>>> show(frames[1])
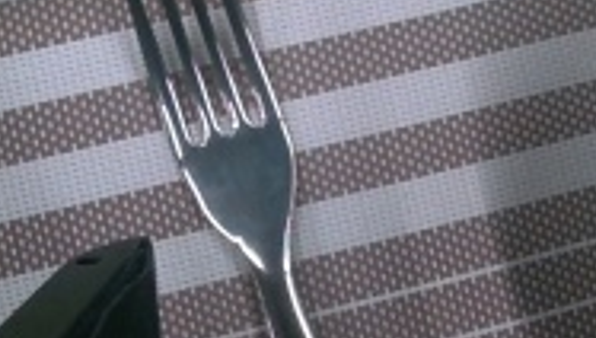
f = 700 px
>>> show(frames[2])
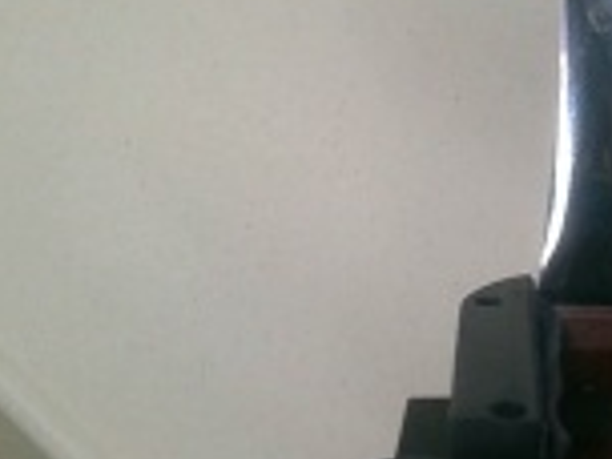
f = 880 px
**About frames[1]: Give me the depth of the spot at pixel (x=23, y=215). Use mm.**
Approx. 149 millimetres.

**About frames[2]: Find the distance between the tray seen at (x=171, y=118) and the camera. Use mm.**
Approx. 214 millimetres.

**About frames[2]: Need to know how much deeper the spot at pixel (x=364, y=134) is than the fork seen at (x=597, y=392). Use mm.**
Approx. 100 millimetres.

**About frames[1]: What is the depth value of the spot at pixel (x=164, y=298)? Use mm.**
Approx. 147 millimetres.

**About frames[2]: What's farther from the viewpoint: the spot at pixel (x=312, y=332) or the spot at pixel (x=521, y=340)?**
The spot at pixel (x=312, y=332).

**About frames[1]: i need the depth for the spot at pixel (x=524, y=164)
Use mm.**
Approx. 152 millimetres.

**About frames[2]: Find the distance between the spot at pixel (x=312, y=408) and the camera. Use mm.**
Approx. 194 millimetres.

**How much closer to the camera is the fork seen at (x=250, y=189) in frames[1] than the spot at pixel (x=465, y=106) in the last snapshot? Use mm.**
27 millimetres.

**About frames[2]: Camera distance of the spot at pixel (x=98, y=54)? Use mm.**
Approx. 225 millimetres.

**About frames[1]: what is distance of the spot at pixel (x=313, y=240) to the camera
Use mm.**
Approx. 149 millimetres.

